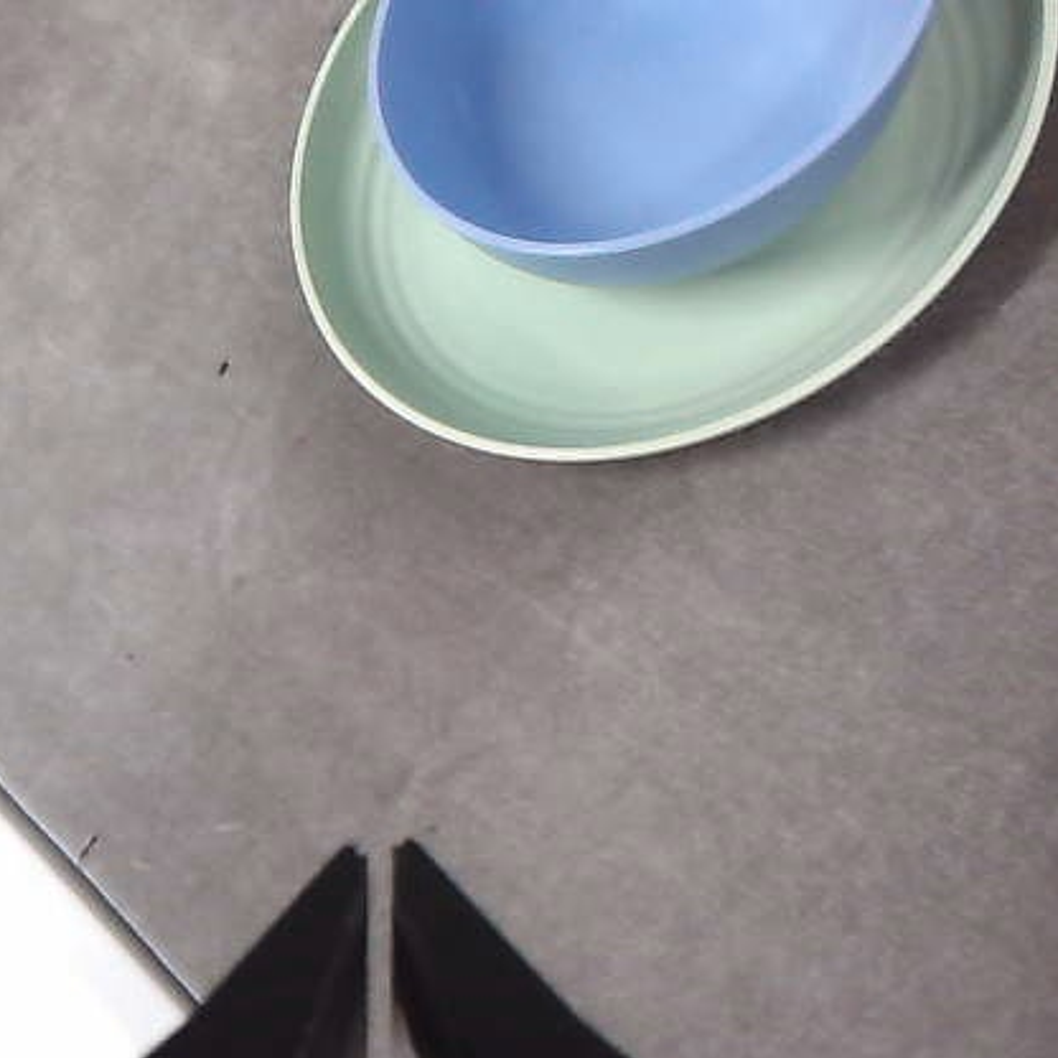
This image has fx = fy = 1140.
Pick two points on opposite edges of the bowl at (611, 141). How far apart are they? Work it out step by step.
Actual span ≈ 11.7 cm
Edges: (382, 141), (873, 141)
Apparent span = 873 - 382 = 491 px
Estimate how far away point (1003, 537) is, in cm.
25.8
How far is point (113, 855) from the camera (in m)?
0.35
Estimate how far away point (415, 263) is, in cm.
34.5
